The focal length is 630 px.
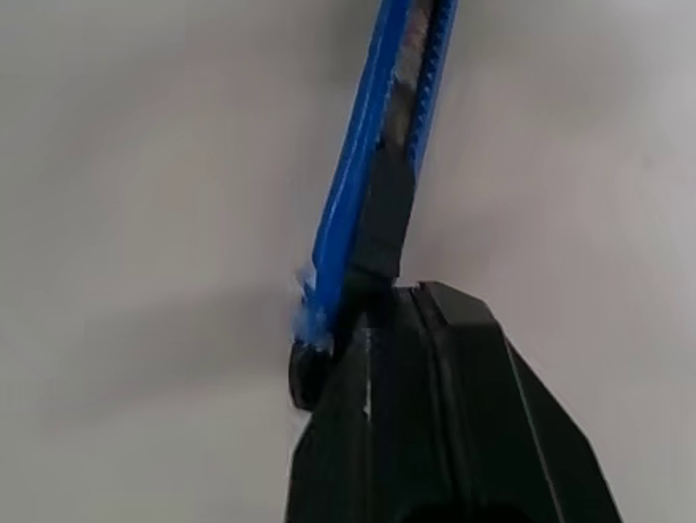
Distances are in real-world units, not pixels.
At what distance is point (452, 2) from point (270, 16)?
3.5 centimetres

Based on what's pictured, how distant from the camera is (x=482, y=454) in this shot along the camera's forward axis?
5.9 cm

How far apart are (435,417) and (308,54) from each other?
0.259 ft

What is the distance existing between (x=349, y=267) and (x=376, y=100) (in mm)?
28

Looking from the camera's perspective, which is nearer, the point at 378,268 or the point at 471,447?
the point at 471,447

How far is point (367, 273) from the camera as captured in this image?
0.298ft

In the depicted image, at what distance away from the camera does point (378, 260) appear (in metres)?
0.093

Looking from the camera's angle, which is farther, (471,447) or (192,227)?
(192,227)

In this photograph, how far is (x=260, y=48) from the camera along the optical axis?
0.114m

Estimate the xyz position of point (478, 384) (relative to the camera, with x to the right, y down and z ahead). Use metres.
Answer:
(0.014, 0.013, 0.065)

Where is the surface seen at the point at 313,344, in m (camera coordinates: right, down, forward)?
(-0.005, 0.012, 0.090)

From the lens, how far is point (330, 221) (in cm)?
9.2

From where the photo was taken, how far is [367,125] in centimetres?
9.7

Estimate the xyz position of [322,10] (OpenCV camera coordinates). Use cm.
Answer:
(-0.5, -4.9, 12.0)

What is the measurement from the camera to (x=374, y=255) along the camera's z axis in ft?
0.303

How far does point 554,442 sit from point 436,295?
0.090ft

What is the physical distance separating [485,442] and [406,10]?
78 mm

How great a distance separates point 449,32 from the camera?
114mm

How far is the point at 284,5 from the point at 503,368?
84 millimetres

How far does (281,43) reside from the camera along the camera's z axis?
11.6cm
